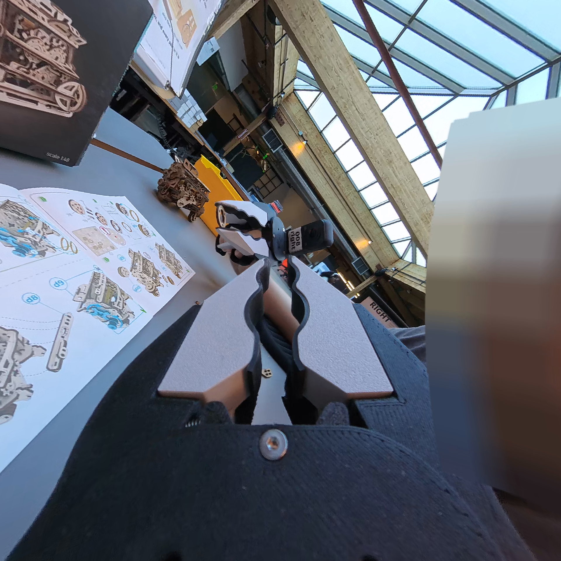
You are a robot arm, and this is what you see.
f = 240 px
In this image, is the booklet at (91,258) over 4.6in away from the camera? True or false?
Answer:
true
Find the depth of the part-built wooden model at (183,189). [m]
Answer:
Depth: 0.437m.
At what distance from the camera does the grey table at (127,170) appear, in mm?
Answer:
400mm or so.
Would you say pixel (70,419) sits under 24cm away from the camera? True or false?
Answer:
true
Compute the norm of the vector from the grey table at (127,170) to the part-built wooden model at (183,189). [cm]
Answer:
Best guess: 9.1cm.
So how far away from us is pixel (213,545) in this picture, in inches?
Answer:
It's about 1.5in away.
